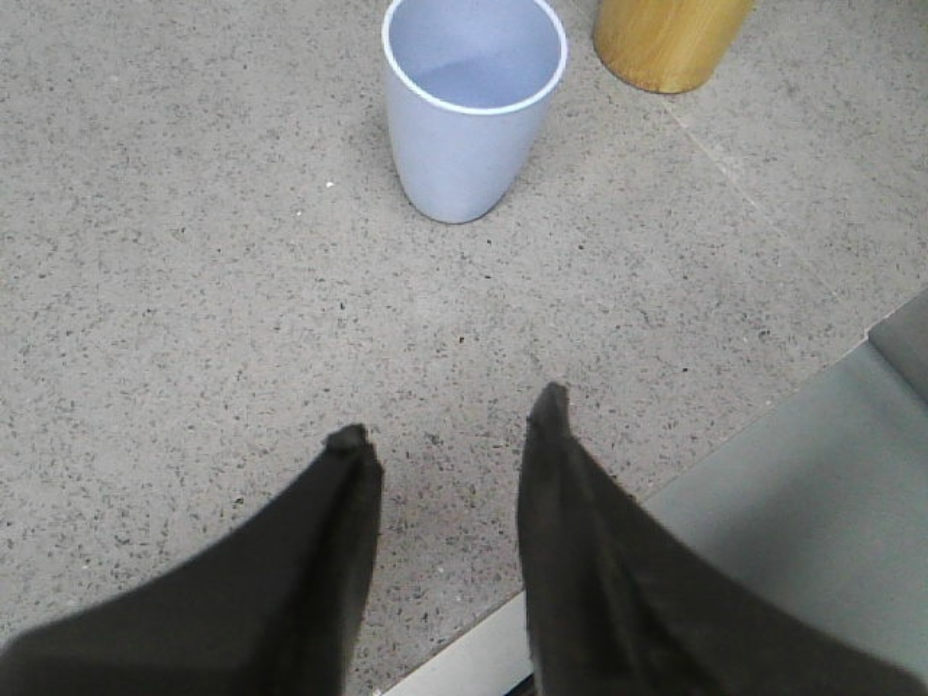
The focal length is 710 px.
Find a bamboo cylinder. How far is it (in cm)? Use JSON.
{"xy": [664, 47], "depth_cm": 40.8}
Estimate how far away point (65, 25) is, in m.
0.413
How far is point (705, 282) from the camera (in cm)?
38.8
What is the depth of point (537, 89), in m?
0.328
